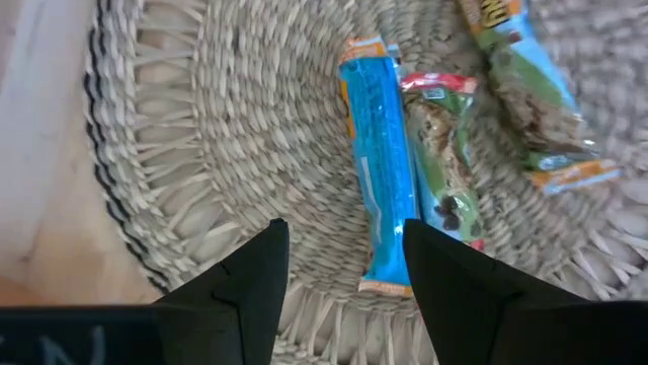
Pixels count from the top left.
closest to cam between the point at (221, 202) and the blue bar @ (384, 197)?
the blue bar @ (384, 197)

So how far away from us is the point at (600, 136) in this picture?
approx. 18 cm

Distance of the point at (238, 167) relative to the blue bar @ (384, 197)?
approx. 8 cm

